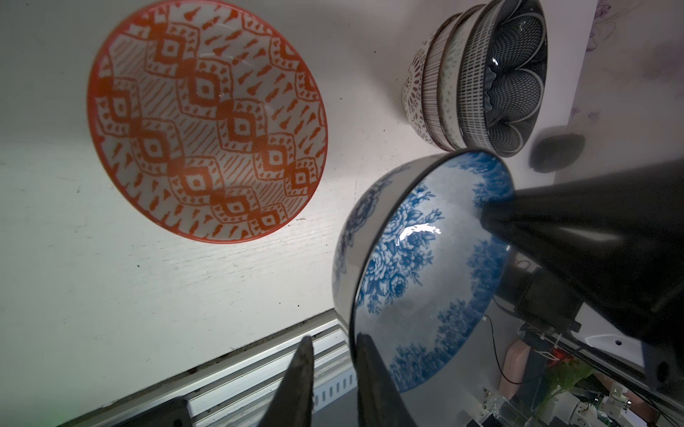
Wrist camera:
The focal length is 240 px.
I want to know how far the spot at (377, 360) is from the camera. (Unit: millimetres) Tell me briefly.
It's roughly 78 millimeters from the lens.

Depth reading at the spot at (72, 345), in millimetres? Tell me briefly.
It's roughly 177 millimeters from the lens.

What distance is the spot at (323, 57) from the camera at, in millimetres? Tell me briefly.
Around 216 millimeters.

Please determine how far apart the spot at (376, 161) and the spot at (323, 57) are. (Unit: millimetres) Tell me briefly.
About 112 millimeters apart.

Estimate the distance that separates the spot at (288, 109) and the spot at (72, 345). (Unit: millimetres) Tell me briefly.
My estimate is 228 millimeters.

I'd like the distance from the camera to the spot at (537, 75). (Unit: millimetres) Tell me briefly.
About 220 millimeters from the camera.

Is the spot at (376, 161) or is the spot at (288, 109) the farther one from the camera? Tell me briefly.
The spot at (376, 161) lies farther out.

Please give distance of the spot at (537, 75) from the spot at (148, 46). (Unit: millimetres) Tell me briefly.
~299 millimeters

